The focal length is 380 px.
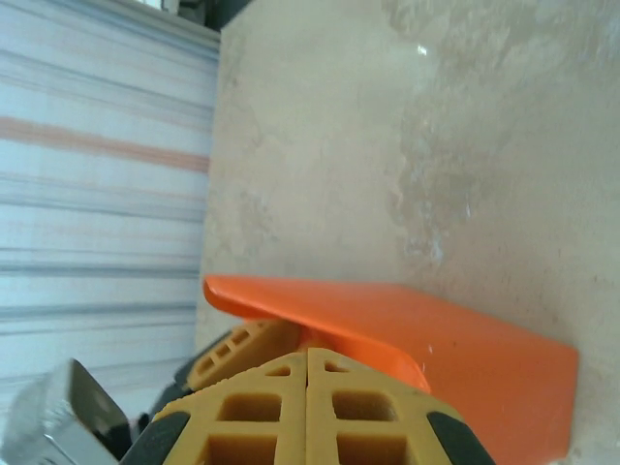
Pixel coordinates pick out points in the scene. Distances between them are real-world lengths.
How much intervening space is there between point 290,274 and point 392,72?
267 millimetres

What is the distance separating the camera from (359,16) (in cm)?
42.3

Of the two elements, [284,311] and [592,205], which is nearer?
[284,311]

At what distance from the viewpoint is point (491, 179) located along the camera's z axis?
286mm

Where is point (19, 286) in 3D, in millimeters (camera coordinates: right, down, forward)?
(-473, 92, 621)

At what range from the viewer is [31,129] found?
619 mm

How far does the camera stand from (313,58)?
1.608ft

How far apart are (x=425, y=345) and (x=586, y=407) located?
14.2cm

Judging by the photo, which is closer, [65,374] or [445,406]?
[445,406]

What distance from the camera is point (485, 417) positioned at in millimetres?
179

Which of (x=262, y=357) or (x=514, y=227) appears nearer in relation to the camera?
(x=262, y=357)

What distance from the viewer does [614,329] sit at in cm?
22.0

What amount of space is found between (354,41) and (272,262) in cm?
29.6

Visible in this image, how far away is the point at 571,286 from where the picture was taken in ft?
0.78

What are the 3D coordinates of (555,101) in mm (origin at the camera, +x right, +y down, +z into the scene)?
(167, -87, 254)

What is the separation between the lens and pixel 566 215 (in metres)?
0.24

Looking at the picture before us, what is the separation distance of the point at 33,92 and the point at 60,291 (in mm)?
333
